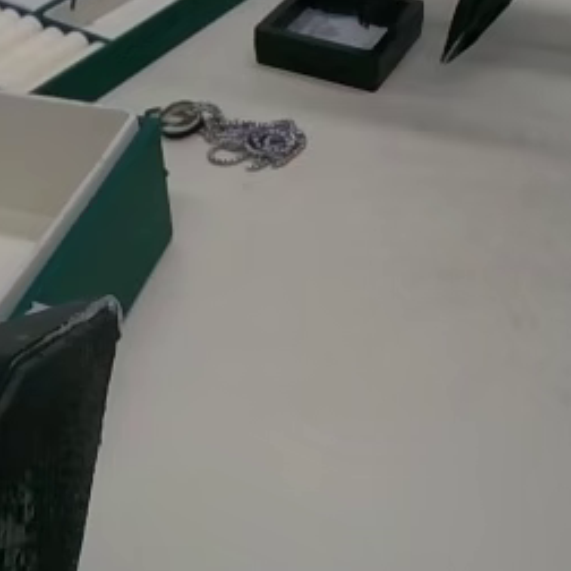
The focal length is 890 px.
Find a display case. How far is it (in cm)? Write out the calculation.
Location: (338, 32)
Endpoints: (268, 17), (410, 49)
Apparent span = √((410 − 268)² + (49 − 17)²) = 146 px
Real span ≈ 7.4 cm
Depth = focal length × real span ÷ apparent span = 890 × 7.4 ÷ 146 = 45.1 cm
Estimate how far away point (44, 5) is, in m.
0.456
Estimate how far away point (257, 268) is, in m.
0.348
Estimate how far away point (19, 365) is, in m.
0.075
